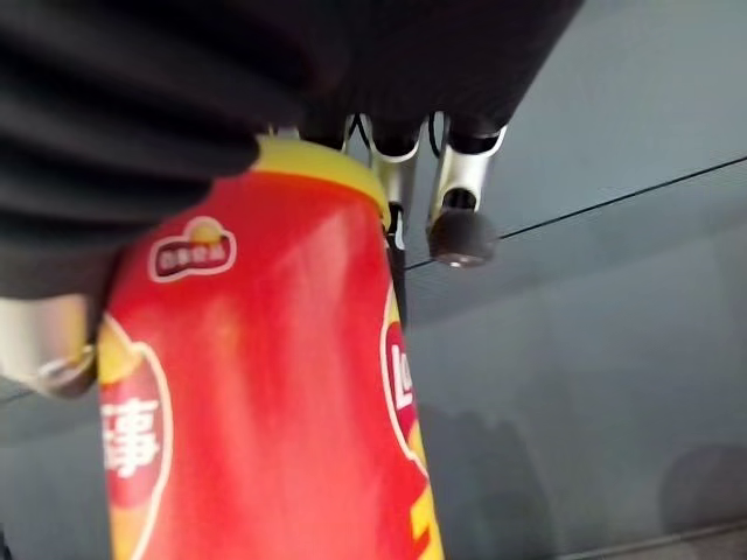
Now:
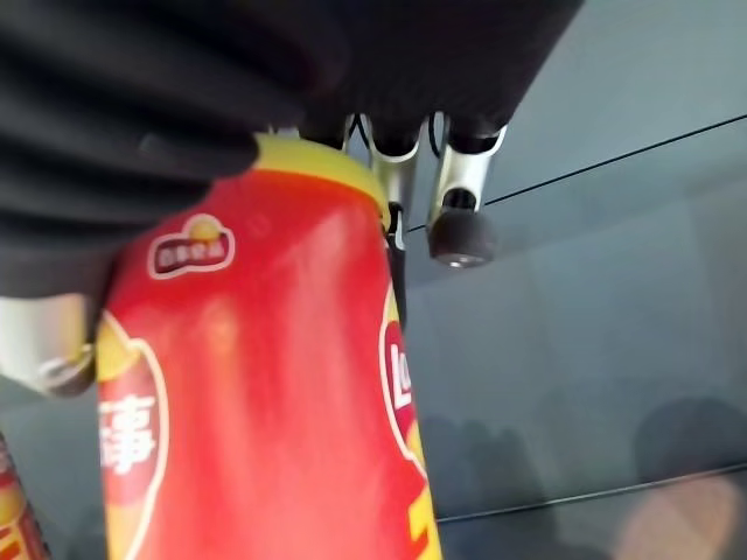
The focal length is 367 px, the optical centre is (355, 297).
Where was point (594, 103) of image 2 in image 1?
[605, 137]
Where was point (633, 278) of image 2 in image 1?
[652, 318]
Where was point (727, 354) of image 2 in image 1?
out of view
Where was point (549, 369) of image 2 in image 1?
[566, 415]
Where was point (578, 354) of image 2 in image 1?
[597, 399]
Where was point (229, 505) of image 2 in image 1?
moved
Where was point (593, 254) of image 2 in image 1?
[609, 294]
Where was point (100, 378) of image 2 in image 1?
on the gripper
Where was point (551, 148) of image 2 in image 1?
[561, 184]
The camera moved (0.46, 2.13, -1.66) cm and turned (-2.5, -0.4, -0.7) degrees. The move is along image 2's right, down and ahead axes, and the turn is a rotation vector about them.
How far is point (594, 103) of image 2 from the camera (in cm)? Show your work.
Same point in image 1: (605, 137)
Lens distortion: small
Corrected for the turn = (605, 137) rotated by (2.5, 0.4, 0.7) degrees = (616, 120)
Shift in x = 616 - 594 = 22 px
Pixels from centre = 616 - 355 = 261 px
Depth = (focal length · move right - pixels from centre · move ahead) / shift = (367 · 0.46 - 261 · (-1.66)) / 22 = (168.82 - (-433.26)) / 22 = 602.08 / 22 = 27.4 cm
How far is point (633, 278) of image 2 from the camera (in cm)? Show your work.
Same point in image 1: (652, 318)
Lens distortion: small
Corrected for the turn = (652, 318) rotated by (2.5, 0.4, 0.7) degrees = (656, 306)
Shift in y = 306 - 278 = 28 px
Pixels from centre = 306 - 297 = 9 px
Depth = (focal length · move down - pixels from centre · move ahead) / shift = (367 · 2.13 - 9 · (-1.66)) / 28 = (781.71 - (-14.94)) / 28 = 796.65 / 28 = 28.5 cm
